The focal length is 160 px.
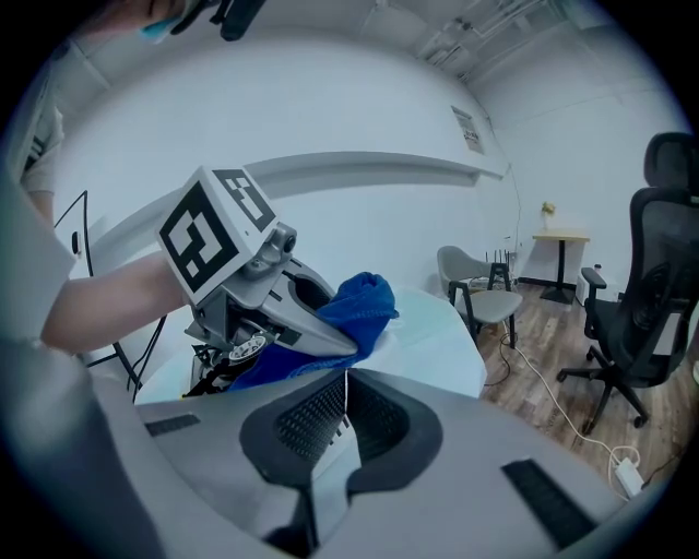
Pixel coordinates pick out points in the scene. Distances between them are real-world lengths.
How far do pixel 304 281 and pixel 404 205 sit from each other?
1220 mm

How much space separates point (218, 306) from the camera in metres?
0.099

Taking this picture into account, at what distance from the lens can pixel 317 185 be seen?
89.8 cm

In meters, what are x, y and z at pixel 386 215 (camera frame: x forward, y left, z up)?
(1.088, -0.254, 0.485)

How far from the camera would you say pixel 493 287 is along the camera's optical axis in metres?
1.038

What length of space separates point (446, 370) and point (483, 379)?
0.060 meters

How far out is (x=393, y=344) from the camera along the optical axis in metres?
0.190

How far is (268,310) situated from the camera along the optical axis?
0.110m

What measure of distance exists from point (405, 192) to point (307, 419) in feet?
4.533

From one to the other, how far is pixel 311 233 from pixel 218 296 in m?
0.903

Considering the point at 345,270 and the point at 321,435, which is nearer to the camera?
the point at 321,435

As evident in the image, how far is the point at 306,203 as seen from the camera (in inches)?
35.23

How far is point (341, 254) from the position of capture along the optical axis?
101.4 cm

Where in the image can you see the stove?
[218,365]

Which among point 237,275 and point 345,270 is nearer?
point 237,275

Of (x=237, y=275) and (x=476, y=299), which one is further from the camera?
(x=476, y=299)

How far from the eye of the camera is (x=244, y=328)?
0.441ft

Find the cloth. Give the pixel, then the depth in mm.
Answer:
(357, 307), 144 mm

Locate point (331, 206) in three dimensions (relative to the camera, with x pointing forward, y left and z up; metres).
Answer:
(0.950, 0.111, 0.478)
